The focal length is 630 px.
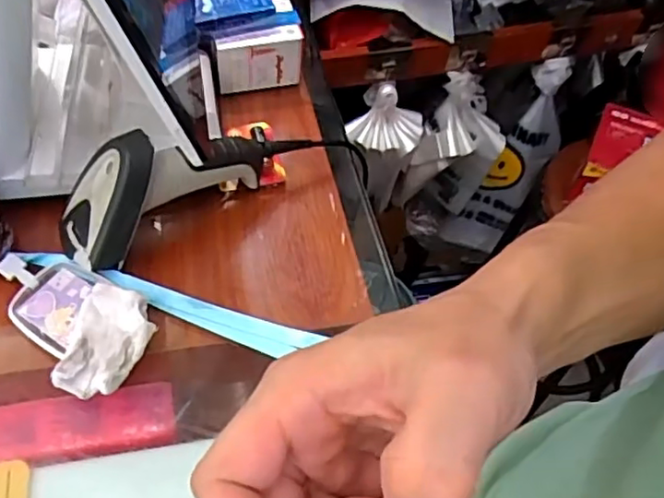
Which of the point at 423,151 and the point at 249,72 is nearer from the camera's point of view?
the point at 249,72

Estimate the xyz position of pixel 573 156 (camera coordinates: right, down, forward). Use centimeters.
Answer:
(41.0, -15.7, 113.8)

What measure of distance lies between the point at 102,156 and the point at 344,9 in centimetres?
56.9

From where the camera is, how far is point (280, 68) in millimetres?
669

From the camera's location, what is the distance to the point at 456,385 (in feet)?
0.553

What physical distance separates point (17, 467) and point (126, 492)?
0.091 meters

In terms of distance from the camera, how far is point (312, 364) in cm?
20.0

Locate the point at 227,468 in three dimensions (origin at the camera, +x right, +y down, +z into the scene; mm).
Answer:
(-32, 67, 190)

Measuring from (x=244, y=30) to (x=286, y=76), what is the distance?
68 mm

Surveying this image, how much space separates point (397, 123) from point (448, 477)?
37.17 inches

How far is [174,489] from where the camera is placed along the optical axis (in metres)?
0.428

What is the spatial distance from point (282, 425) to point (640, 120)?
1033 millimetres

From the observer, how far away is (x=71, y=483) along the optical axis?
17.37 inches

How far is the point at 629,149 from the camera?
3.279ft

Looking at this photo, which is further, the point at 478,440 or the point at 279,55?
the point at 279,55

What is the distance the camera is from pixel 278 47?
645 mm

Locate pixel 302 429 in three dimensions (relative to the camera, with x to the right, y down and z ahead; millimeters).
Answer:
(-10, 57, 198)

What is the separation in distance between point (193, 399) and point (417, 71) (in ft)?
2.351

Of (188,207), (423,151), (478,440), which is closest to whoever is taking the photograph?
(478,440)

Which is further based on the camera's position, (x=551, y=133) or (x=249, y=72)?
(x=551, y=133)

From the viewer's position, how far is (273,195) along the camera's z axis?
1.943ft

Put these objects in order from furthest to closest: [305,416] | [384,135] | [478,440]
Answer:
[384,135] → [305,416] → [478,440]

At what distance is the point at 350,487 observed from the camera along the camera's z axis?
0.228m
